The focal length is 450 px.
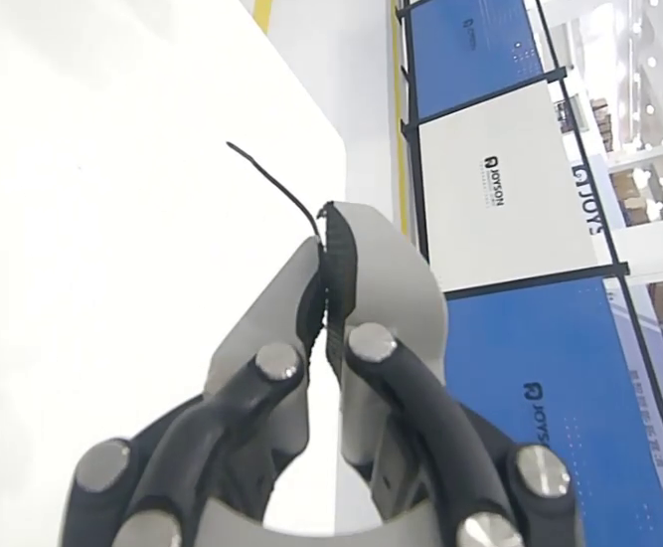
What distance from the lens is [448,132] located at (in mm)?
2588

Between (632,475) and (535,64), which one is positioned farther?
(535,64)

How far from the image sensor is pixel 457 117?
2594mm

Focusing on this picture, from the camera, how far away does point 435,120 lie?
2671 mm

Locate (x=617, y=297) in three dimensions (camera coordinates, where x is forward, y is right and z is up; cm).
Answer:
(174.4, 117.7, -9.3)

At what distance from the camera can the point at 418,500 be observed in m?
0.075

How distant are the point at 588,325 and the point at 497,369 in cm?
40.8

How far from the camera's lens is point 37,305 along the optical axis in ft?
0.945

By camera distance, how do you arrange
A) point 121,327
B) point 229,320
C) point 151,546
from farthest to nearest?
1. point 229,320
2. point 121,327
3. point 151,546

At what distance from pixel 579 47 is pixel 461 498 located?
230.51 inches

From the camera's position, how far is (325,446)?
1.587 feet

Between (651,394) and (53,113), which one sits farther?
(651,394)

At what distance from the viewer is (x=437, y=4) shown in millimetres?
3020

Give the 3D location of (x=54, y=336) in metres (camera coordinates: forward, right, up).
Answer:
(0.294, -0.171, -0.037)

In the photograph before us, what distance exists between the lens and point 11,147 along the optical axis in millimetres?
283

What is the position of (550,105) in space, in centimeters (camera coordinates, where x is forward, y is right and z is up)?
(229.2, 122.0, 93.5)

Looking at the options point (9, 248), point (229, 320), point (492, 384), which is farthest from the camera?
point (492, 384)

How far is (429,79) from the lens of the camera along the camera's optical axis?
283.9 cm

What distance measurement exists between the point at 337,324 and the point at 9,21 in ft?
1.074

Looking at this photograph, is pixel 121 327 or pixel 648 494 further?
pixel 648 494

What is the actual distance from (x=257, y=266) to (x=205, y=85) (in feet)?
0.587

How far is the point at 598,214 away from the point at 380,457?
229.3cm
